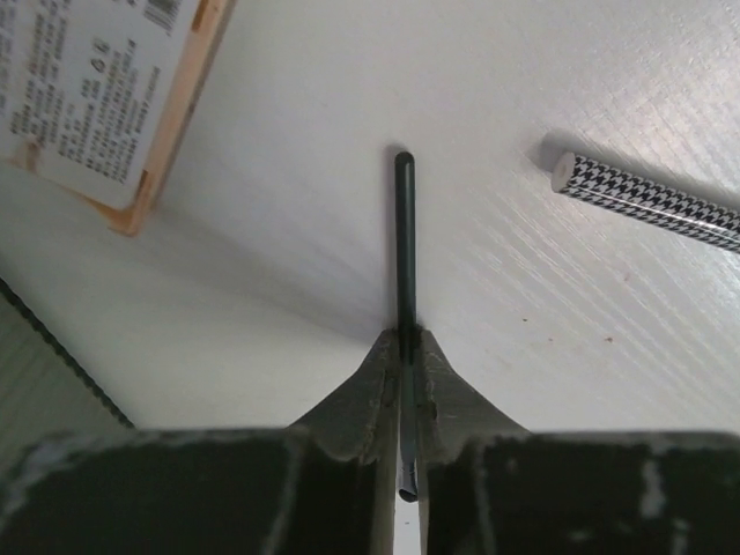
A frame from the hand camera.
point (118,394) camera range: 17.5 cm
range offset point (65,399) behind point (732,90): 5.5 cm
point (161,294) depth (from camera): 14.3 cm
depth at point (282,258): 13.1 cm
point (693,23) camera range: 8.7 cm
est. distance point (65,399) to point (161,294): 4.3 cm
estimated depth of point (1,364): 13.2 cm
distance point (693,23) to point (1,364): 17.3 cm
